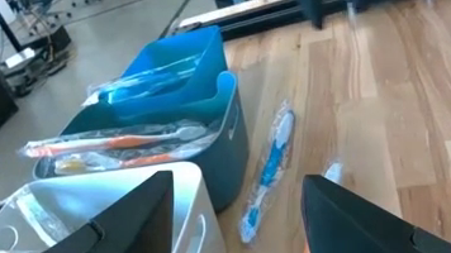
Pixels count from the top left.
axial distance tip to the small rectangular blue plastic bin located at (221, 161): 8.8 inches.
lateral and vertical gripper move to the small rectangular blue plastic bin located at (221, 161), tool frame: 0.2 inches right and 3.6 inches down.
